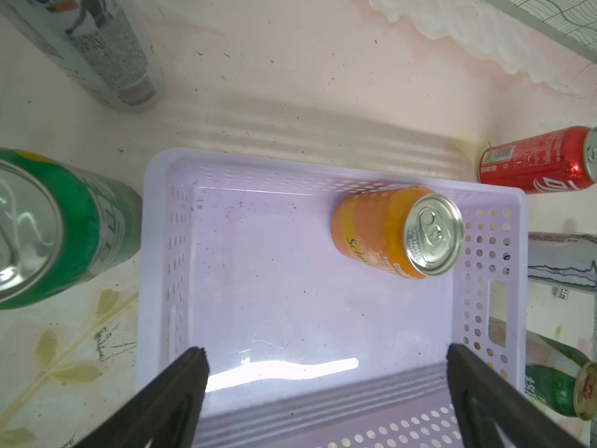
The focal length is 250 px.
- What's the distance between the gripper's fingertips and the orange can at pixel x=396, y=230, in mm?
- roughly 96 mm
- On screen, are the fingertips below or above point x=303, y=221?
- The fingertips appear below point x=303, y=221 in the frame.
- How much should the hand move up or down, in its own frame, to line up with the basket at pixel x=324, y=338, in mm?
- Move 139 mm down.
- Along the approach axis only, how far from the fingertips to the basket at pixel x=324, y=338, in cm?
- 12.2 cm more.
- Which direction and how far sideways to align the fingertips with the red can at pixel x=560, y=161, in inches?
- 9.7 in to the right, more or less.
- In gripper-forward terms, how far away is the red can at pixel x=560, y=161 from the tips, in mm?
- 197 mm or so.
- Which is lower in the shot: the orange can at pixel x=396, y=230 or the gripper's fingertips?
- In the shot, the gripper's fingertips appear lower than the orange can at pixel x=396, y=230.
